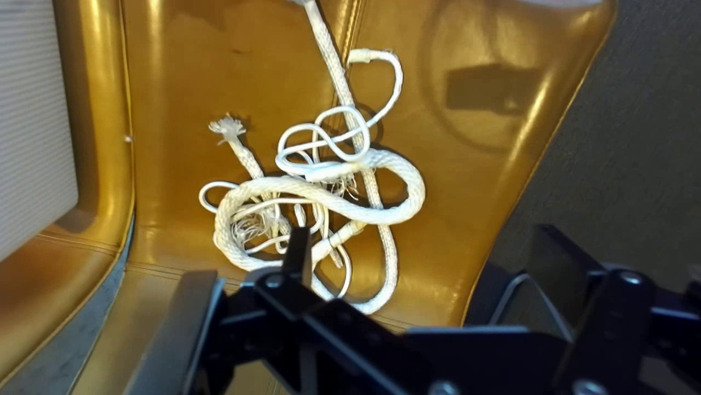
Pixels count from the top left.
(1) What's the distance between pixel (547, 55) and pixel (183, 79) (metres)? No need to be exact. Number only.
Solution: 0.36
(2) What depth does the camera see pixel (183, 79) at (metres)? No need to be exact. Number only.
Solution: 0.42
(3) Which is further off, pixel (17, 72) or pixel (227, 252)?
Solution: pixel (227, 252)
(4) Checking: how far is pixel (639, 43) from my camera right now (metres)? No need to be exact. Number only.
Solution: 0.93
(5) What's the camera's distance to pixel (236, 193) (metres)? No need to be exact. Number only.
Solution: 0.46
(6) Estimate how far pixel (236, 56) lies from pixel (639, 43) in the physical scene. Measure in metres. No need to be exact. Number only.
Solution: 0.96
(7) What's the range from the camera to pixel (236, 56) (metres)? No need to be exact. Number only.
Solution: 0.41
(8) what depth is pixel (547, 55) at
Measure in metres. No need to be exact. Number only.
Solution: 0.39
